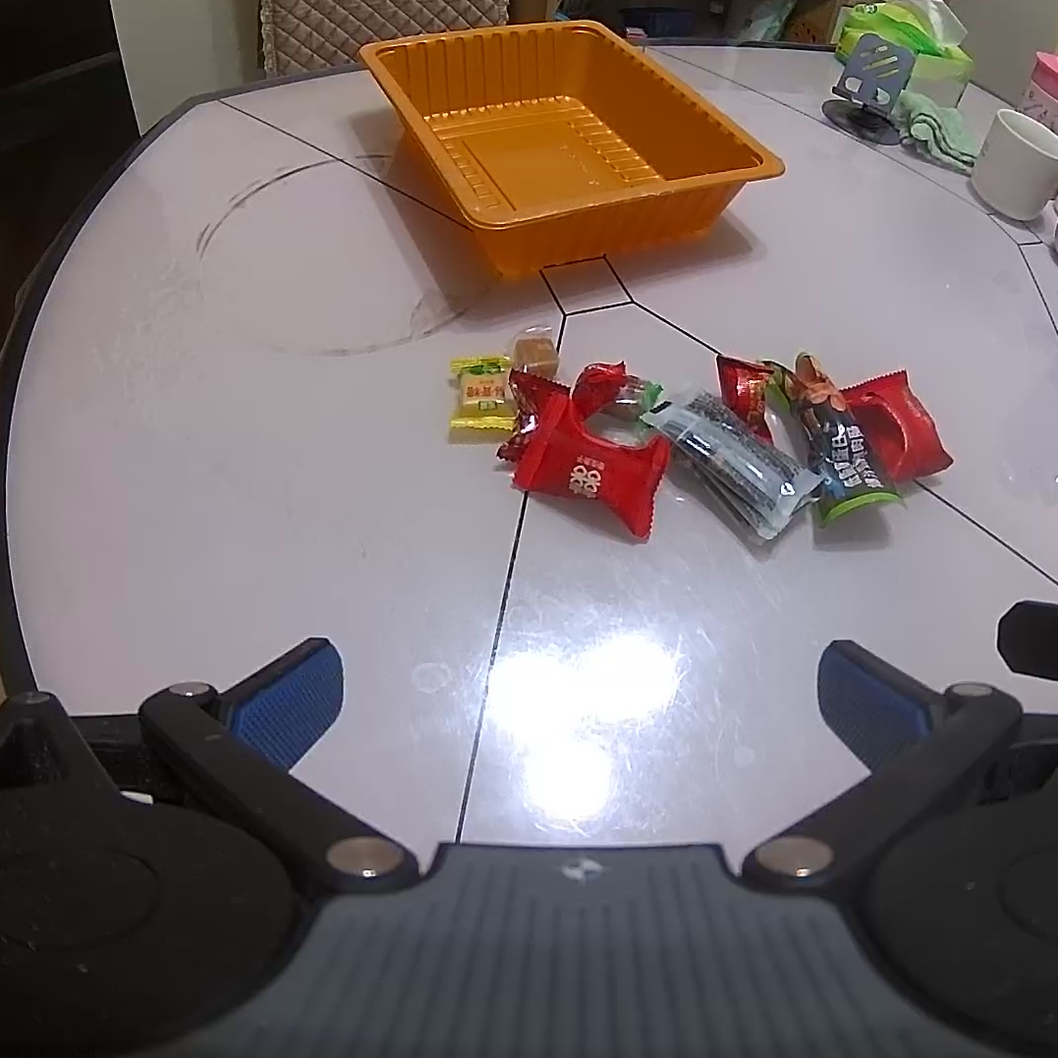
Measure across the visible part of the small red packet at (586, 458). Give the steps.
True span ≈ 6.4 cm
Endpoints: (531, 436), (657, 488)
Apparent span = sqrt((657 - 531)^2 + (488 - 436)^2) = 136 px
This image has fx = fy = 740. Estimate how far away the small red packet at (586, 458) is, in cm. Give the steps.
Distance = focal length * true span / apparent span = 740 * 6.4 / 136 = 34.8 cm
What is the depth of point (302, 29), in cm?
100.3
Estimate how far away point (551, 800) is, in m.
0.27
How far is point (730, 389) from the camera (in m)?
0.38
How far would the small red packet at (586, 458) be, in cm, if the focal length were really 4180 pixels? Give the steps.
Distance = focal length * true span / apparent span = 4180 * 6.4 / 136 = 196.7 cm
